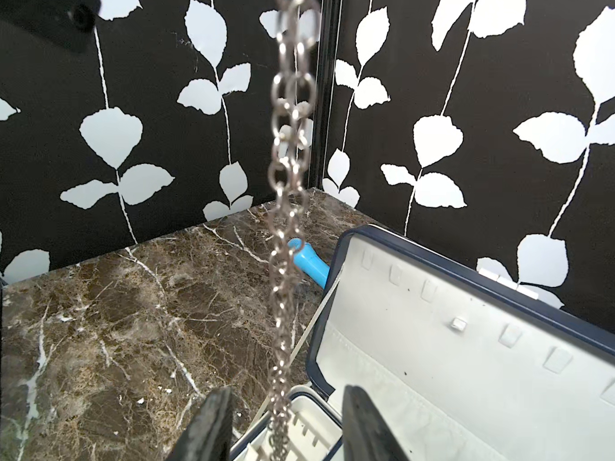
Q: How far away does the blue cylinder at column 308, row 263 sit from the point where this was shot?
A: The distance from the camera to the blue cylinder at column 308, row 263 is 52.8 cm.
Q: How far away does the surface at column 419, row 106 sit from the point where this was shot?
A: The distance from the camera to the surface at column 419, row 106 is 62.0 cm.
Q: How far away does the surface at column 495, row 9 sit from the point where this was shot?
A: The distance from the camera to the surface at column 495, row 9 is 49.1 cm.
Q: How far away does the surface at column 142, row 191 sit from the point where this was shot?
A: The distance from the camera to the surface at column 142, row 191 is 58.7 cm.
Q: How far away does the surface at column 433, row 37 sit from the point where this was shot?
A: The distance from the camera to the surface at column 433, row 37 is 56.5 cm.
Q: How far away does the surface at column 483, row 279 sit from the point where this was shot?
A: The distance from the camera to the surface at column 483, row 279 is 22.4 cm.
